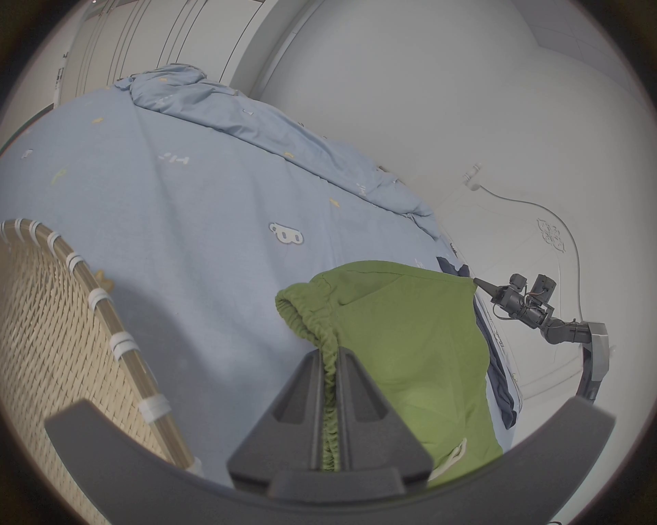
(1) Estimate how far from the lens point (242, 258) is. Report lengths in meters.
Solution: 0.176 metres
(2) Estimate how far from the lens point (462, 193) is. Report lengths in meters.
Solution: 1.043 metres
(3) Estimate how far from the lens point (200, 317) is. Report lengths in meters.
Solution: 0.120 metres
(4) Estimate how far from the lens point (484, 264) is. Report lengths in meters.
Solution: 0.836 metres
(5) Estimate how far from the lens point (398, 118) is. Report lengths in meters.
Solution: 1.126 metres
